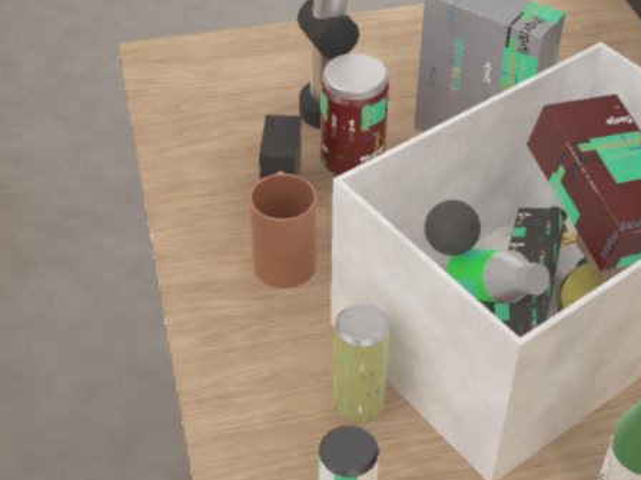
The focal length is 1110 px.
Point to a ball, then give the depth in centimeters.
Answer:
(452, 227), 108.7 centimeters

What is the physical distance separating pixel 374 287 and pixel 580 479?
279 mm

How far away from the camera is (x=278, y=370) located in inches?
47.14

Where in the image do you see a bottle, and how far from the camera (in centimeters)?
[495, 275], 106.6 centimeters

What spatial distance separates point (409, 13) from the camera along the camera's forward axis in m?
1.665

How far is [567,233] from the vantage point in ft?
4.233

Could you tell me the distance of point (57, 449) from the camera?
1.936 metres

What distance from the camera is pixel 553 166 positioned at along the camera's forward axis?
45.12 inches

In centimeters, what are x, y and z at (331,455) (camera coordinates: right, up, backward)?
(0.9, -18.7, -96.6)

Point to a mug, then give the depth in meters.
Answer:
[284, 239], 1.221 meters

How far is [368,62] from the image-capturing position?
1.347 meters

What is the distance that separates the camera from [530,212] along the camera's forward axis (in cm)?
125.8

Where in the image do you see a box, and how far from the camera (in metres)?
[281, 146], 1.335 metres

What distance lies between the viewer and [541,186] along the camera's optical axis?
1349 mm

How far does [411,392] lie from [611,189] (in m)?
0.291

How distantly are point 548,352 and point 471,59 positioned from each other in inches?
18.93

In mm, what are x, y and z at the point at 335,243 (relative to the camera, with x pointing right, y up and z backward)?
(16, -4, -1145)
